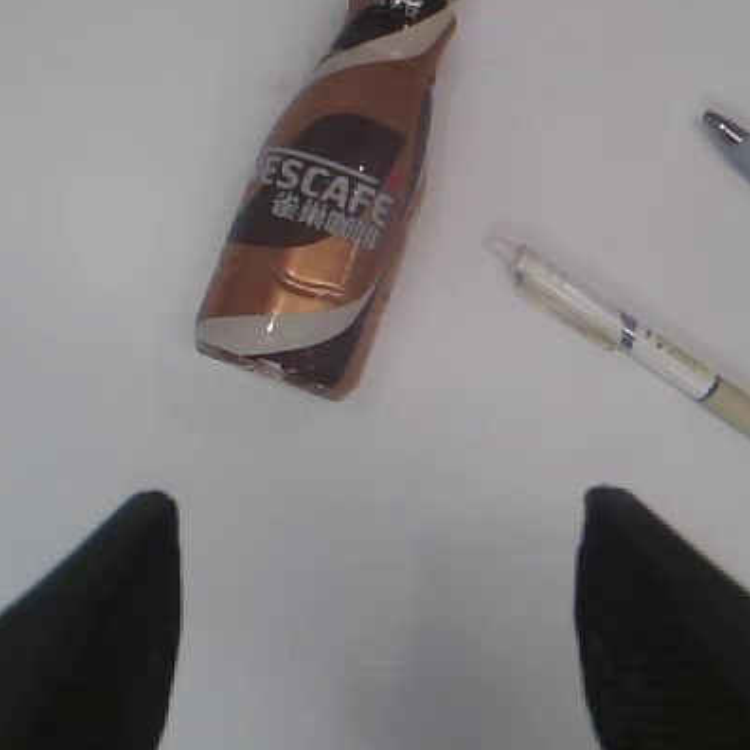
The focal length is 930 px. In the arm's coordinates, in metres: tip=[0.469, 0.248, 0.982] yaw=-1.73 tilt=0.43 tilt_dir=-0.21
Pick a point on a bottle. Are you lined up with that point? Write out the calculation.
Bottle: at (298, 290)
Going straight down, the gripper lands at: (354, 431)
Gap right in the picture ≈ -0.019 m
Gap up in the picture ≈ 0.047 m
Picture right, in the arm's axes = (cos(yaw), sin(yaw)) = (cos(-1.73), sin(-1.73)) = (-0.159, -0.987)
Picture up, in the arm's axes = (-sin(yaw), cos(yaw)) = (0.987, -0.159)
Move = gap right * picture right + gap up * picture up = -0.019 * (-0.159, -0.987) + 0.047 * (0.987, -0.159) = (0.049, 0.011) m
New position = tip + move = (0.469, 0.248) + (0.049, 0.011) = (0.518, 0.259) m
Distance to move = sqrt(0.049^2 + 0.011^2) = 0.050 m
Lined up (within 0.02 m)? 0.050 >= 0.02, so no
